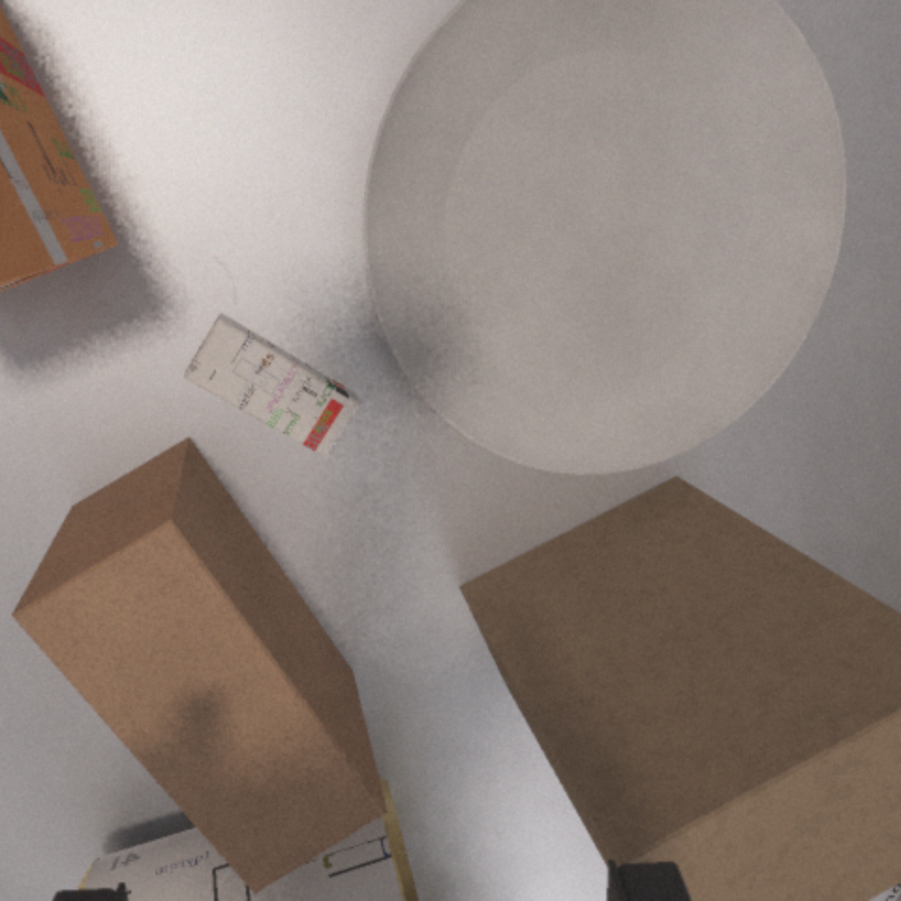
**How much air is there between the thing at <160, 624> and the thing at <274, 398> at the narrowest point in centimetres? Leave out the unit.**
2.0

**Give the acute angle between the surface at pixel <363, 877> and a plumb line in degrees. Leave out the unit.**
39

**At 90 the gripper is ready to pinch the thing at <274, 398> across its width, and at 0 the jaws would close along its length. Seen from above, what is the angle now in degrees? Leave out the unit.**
36

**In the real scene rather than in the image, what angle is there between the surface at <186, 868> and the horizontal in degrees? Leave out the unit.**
84

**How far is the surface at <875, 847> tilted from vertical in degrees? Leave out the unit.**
90

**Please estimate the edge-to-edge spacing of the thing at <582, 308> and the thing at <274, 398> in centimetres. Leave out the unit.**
1.7

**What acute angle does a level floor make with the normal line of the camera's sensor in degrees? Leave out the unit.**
68

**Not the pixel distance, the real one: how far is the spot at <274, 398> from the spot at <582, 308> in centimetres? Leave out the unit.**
11.2

